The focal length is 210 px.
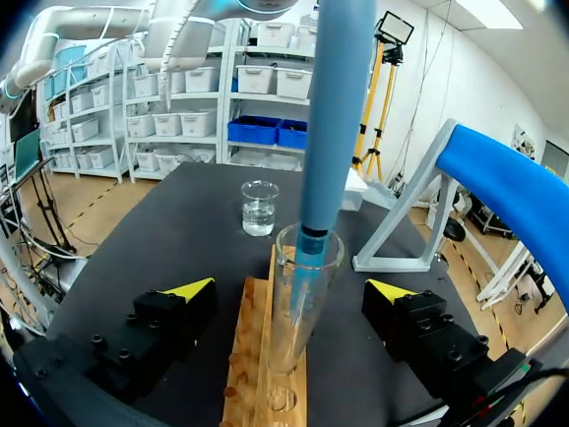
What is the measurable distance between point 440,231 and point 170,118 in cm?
208.2

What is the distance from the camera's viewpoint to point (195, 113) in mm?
1558

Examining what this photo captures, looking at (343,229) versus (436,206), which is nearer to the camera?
(343,229)

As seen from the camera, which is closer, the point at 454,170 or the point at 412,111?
the point at 454,170

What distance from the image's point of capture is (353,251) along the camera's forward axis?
36.6cm

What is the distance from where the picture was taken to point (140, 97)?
1460 millimetres

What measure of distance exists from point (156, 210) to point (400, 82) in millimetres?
2492

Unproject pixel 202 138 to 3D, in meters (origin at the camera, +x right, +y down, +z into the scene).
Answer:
(-0.751, -0.678, 1.698)

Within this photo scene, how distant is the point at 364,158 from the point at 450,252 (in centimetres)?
132.2

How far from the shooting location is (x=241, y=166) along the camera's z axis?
63.8 centimetres

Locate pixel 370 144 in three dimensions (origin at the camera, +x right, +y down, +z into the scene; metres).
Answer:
(0.965, -0.780, 2.105)

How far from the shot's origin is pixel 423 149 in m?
2.105

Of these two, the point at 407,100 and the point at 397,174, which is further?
the point at 397,174

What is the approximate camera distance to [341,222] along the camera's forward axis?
43.8 cm

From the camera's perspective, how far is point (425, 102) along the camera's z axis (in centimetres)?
178.5

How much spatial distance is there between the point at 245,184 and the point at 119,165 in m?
2.490

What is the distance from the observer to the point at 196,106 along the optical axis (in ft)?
6.331

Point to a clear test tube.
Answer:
[301,293]
